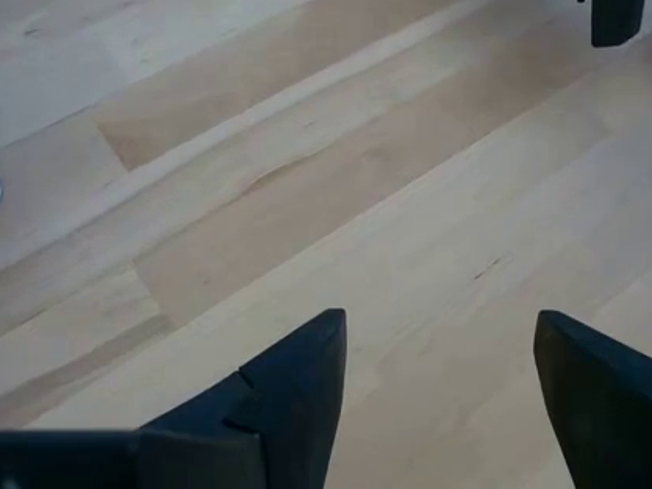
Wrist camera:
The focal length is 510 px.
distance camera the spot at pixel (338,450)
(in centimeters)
29.4 cm.

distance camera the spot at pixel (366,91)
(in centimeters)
33.8 cm.

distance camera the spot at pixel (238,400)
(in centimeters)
6.7 cm.

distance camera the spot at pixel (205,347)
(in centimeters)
30.2 cm.

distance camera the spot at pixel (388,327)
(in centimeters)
30.9 cm.

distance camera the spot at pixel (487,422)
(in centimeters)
30.1 cm.

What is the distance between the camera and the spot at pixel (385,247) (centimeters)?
31.8 cm.

